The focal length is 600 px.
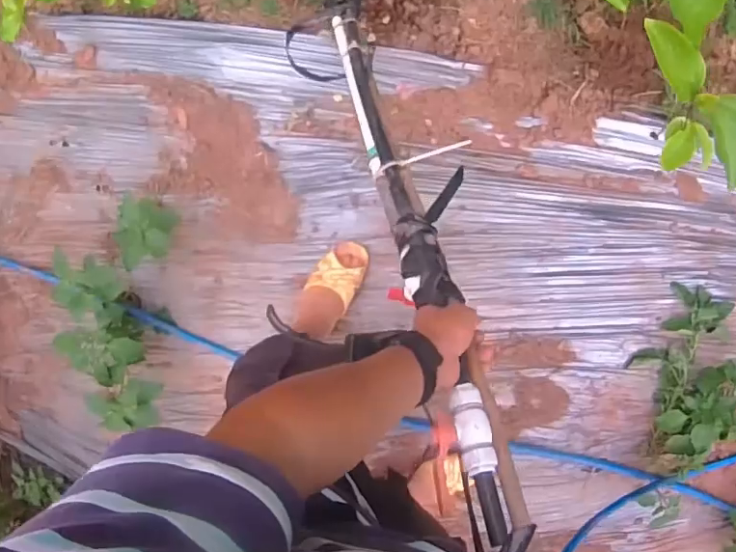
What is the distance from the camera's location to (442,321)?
0.621 metres

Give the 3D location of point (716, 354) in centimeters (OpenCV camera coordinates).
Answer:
(74.4, 17.1, 111.0)

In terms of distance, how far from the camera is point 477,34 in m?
1.159

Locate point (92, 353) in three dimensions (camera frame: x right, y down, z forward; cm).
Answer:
(-56.4, 16.1, 112.4)

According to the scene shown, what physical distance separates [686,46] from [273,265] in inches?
39.95

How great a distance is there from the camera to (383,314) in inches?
47.63

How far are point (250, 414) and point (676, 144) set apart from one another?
34.5 centimetres

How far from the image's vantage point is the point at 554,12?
3.770ft

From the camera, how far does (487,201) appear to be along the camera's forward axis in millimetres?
1222

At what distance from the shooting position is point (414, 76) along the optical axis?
118.2 centimetres

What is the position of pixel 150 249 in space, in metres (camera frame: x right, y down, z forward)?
(-0.454, -0.054, 1.189)

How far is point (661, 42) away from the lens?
0.331 m

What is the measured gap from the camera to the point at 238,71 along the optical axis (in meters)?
1.200

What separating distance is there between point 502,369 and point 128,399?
76.8cm

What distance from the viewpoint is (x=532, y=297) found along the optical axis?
3.959 ft

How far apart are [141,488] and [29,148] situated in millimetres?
1345
